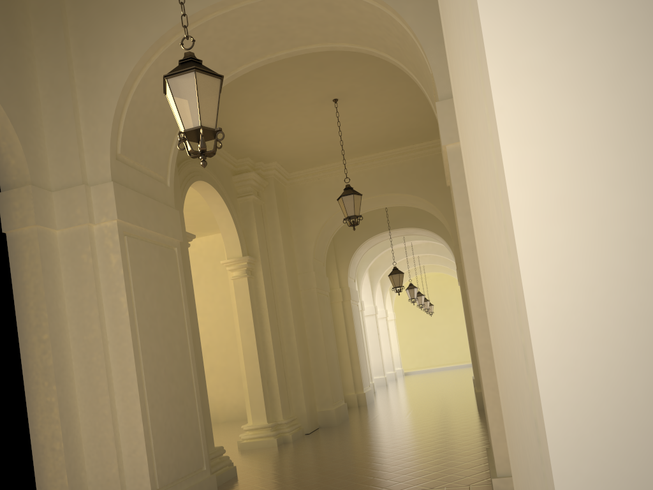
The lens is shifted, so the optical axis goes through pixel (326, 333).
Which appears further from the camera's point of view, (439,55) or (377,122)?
(377,122)

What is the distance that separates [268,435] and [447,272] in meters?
24.6

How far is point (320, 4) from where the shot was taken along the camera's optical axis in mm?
6050

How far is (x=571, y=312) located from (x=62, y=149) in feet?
21.8

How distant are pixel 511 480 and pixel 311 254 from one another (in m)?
10.2

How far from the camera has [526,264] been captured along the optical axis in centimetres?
87

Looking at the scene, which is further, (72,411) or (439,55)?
(72,411)

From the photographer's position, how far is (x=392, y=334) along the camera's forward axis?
3516 centimetres

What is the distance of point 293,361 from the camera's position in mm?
13508

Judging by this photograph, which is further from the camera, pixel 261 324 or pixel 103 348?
pixel 261 324

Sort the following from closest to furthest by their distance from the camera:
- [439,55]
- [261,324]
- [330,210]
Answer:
[439,55] < [261,324] < [330,210]

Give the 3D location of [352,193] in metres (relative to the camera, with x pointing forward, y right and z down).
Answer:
(10.35, 0.49, -2.61)

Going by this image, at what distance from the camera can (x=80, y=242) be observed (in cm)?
616

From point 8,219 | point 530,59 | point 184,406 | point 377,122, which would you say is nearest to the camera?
point 530,59

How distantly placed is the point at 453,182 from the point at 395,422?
879 centimetres

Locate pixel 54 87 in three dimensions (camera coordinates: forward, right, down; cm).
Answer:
(626, -305, -277)

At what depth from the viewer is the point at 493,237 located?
1290mm

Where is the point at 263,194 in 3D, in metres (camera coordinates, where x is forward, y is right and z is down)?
(13.73, -1.54, -3.42)

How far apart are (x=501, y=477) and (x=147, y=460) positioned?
144 inches

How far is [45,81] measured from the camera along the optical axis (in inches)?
248

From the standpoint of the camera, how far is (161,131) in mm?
7077

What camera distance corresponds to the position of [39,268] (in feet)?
19.5

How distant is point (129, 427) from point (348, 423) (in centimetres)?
871
